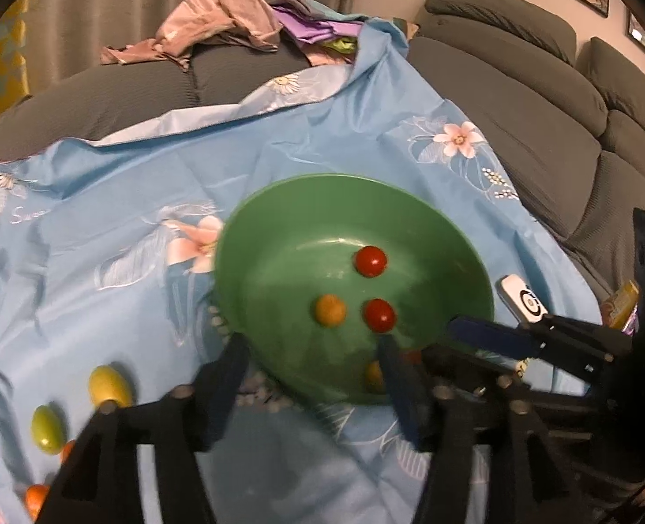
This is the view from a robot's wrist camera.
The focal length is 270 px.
Q: What's the z-distance of the orange-yellow fruit at pixel (330, 309) from the camera? No need to be exact.
A: 0.22 m
Q: The spot at pixel (242, 291) and the spot at pixel (222, 280): which is further from the camera?
A: The spot at pixel (242, 291)
Q: Depth to the spot at pixel (84, 273), please. No need to be exact.
A: 0.19 m
Q: Compare the depth of the green bowl at pixel (271, 230) and the spot at pixel (476, 226); which is closer to the camera?
A: The green bowl at pixel (271, 230)
